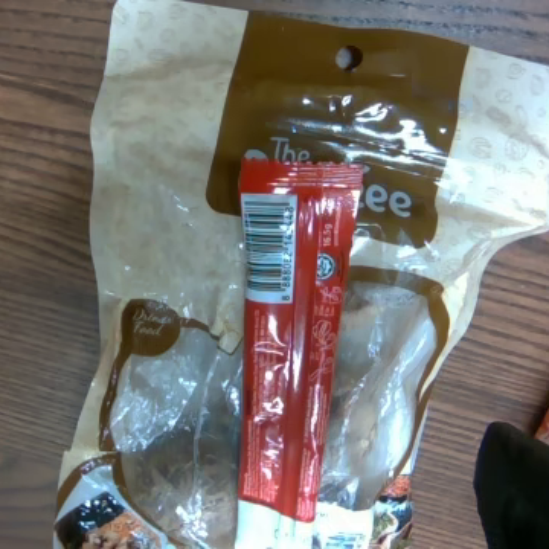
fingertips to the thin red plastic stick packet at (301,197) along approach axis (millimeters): 64
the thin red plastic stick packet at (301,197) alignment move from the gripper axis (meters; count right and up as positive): [0.027, 0.031]
